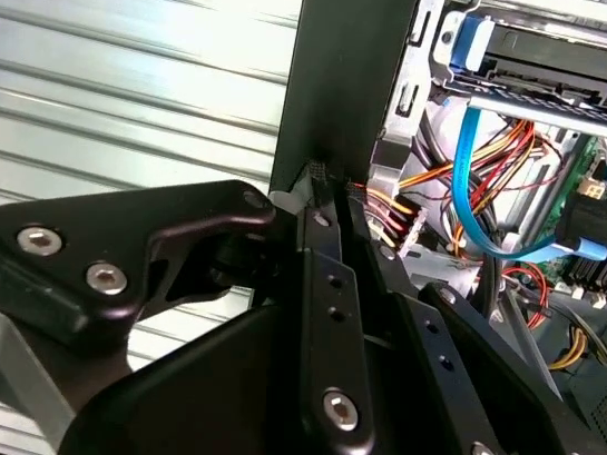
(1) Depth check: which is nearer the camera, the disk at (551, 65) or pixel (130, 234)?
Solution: pixel (130, 234)
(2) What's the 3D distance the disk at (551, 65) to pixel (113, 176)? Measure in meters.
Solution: 0.336
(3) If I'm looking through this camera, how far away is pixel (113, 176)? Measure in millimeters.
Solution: 377
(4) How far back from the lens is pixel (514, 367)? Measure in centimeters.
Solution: 9.9
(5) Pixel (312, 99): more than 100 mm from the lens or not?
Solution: yes
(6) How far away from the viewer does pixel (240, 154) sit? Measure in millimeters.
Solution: 353
